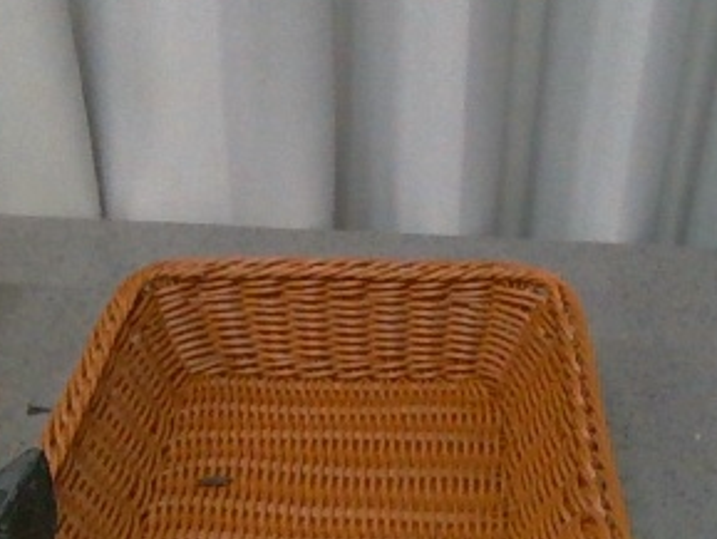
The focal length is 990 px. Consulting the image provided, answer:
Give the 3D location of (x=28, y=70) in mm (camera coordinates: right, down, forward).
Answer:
(-219, -132, 653)

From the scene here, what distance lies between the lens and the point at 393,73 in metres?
0.663

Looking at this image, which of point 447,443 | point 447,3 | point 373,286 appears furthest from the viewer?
point 447,3

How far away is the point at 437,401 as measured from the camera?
20.83 inches

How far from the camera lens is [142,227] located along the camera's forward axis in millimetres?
718

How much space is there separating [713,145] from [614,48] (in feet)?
0.390

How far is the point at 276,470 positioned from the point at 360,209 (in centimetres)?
28.9

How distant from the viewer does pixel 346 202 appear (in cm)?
73.1

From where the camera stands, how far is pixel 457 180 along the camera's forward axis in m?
0.691

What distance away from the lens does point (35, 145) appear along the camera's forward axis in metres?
0.690

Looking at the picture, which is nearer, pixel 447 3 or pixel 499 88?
pixel 447 3

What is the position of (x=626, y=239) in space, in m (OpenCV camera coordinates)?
(0.191, -0.021, 0.706)

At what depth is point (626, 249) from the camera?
2.285ft

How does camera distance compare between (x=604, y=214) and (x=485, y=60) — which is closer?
(x=485, y=60)

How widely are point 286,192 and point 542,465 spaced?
32.5cm

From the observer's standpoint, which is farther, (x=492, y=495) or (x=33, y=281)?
(x=33, y=281)

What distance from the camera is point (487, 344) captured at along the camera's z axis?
542mm

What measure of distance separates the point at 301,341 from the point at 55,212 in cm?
27.7

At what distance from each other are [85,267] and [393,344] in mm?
244

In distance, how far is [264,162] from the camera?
69.0cm

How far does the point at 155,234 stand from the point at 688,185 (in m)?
0.387

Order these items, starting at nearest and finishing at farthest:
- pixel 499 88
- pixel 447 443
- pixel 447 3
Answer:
pixel 447 443 < pixel 447 3 < pixel 499 88

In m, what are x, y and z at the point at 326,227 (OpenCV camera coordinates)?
(-0.024, -0.031, 0.726)
